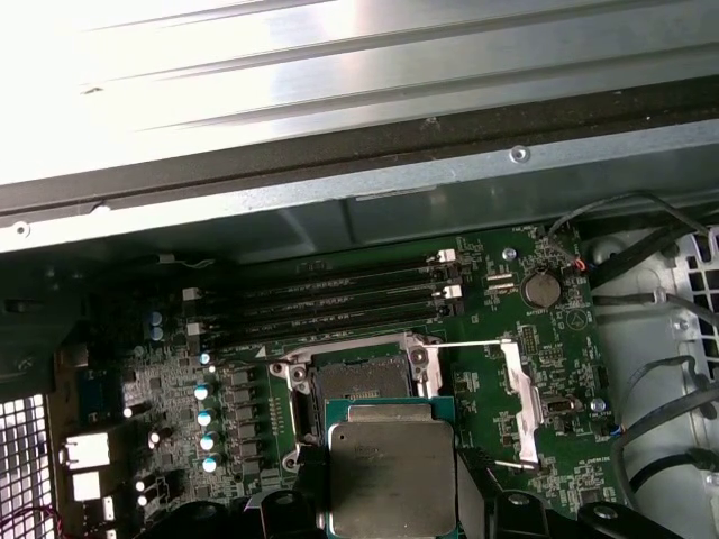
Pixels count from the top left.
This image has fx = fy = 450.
Find the depth of the point at (311,162). (Unit: cm) Digits only.
11.9

How far away from the viewer does the point at (326,391) sit? (Unit: cm) Digits only.
26.0

Estimate how far from the lens the point at (665,402) is. (Unit: cm) Digits only.
26.7

I want to know how far the point at (252,463) is from the camera. (Unit: cm) Digits only.
25.4

Report the depth difference of the point at (264,318) with respect to the point at (11,288). (Unit: cm) Digits only.
8.2

Checking: how far is the point at (100,509) from my camera right now? (Unit: cm) Digits only.
24.4

need distance the point at (311,162) to the point at (264,318)
(Unit: cm) Digits only.
16.3

